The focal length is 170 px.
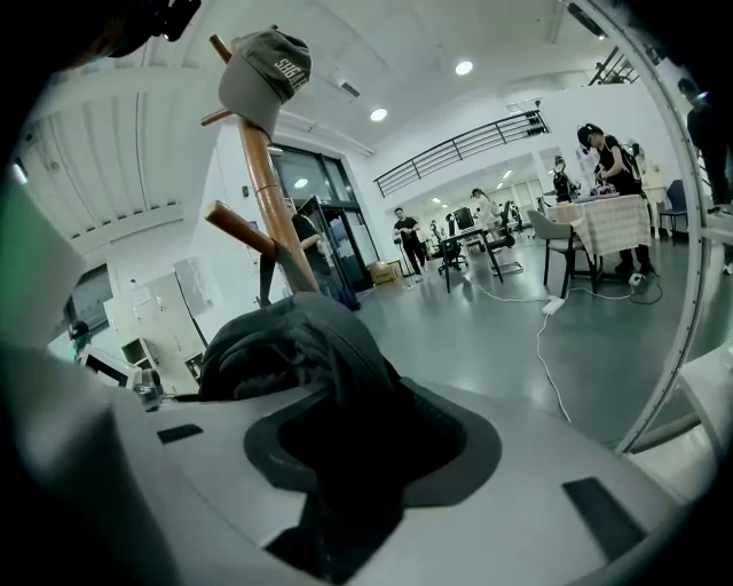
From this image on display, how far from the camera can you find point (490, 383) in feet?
2.540

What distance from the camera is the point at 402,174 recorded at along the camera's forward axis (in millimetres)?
4946

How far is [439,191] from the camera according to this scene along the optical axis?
4.672 meters

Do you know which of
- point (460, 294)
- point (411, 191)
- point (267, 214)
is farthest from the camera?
point (411, 191)

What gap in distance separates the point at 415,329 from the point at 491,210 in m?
3.052

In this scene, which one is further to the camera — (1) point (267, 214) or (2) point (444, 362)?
(2) point (444, 362)

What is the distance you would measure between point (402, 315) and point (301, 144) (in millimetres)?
4724

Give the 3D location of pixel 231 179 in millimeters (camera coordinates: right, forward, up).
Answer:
(-2289, 2108, 1904)

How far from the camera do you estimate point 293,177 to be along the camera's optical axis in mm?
3421

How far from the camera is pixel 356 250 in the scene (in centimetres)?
474.4

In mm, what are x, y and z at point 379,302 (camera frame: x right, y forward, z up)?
(190, 3230, -177)

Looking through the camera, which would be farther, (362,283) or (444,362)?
(362,283)

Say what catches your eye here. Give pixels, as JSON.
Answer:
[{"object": "cap", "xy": [267, 69]}]

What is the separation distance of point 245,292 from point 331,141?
4.719 m

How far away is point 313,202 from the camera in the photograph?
3057 mm

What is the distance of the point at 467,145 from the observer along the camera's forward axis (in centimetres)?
356.9

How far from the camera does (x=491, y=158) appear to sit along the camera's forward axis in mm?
3405

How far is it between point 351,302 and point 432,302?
1.614 metres
